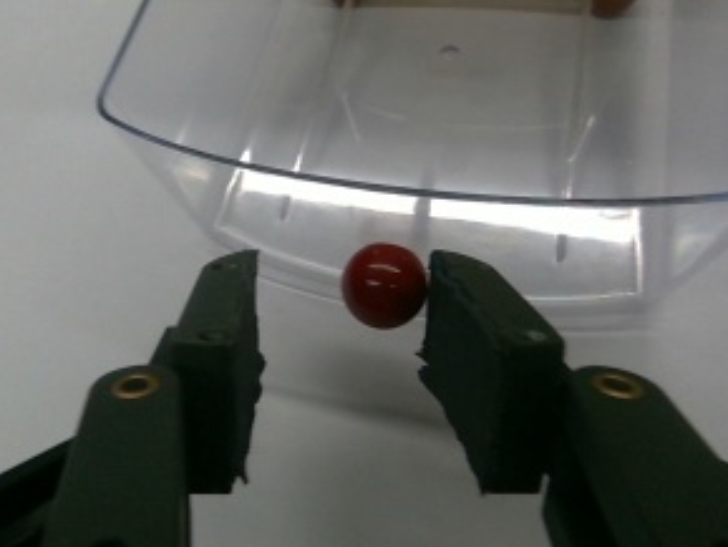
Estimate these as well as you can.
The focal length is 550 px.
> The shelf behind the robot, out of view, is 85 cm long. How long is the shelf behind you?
85 cm
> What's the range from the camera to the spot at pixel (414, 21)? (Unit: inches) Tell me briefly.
From the viewpoint of this photo, the spot at pixel (414, 21) is 8.3 in away.
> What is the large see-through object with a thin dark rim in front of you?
It is a clear plastic container, like a bin or drawer.
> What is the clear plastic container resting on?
A white surface
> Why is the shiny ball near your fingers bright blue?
The shiny ball near your fingers is not blue; it is dark red.
